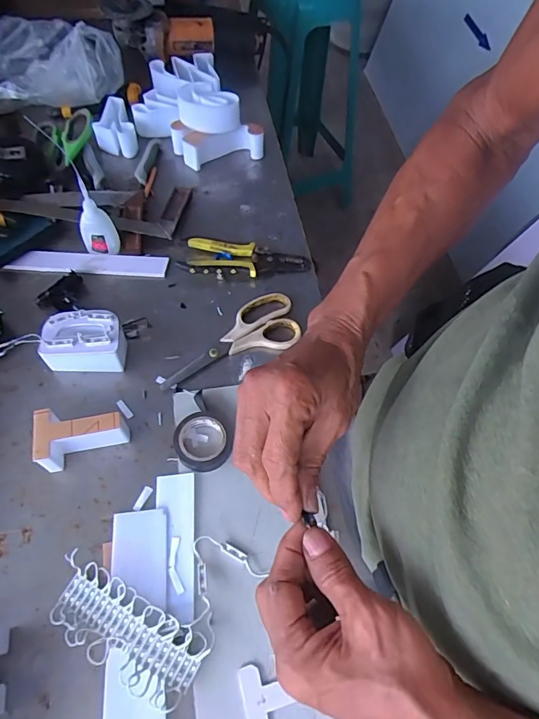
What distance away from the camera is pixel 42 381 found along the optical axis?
20.64 inches

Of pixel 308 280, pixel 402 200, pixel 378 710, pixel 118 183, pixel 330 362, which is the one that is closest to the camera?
pixel 378 710

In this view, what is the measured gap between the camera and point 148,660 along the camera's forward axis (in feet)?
1.243

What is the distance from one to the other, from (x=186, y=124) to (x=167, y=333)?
0.346 meters

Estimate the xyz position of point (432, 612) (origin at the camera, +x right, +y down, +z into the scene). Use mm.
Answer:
(96, 149, 271)

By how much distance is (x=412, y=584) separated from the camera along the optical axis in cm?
28.6

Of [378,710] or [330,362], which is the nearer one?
[378,710]

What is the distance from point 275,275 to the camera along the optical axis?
0.614 m

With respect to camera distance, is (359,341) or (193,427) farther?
(193,427)

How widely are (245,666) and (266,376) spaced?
270 millimetres

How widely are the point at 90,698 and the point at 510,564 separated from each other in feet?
1.170

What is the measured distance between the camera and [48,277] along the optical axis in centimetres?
59.4

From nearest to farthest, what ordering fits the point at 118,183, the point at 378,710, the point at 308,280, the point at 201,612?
the point at 378,710
the point at 201,612
the point at 308,280
the point at 118,183

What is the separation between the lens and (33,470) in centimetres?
47.2

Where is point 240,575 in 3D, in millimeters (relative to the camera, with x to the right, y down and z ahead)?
(-26, 199, 423)

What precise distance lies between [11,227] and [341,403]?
53.3 cm

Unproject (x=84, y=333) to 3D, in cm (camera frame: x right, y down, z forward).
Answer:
(-20.2, -2.8, 50.3)

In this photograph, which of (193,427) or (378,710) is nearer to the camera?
(378,710)

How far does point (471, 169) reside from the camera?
35.8cm

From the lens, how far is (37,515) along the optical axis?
45.2 cm

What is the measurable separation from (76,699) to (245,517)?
199mm

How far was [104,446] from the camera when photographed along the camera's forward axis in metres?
0.487

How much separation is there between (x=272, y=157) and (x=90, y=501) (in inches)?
22.67
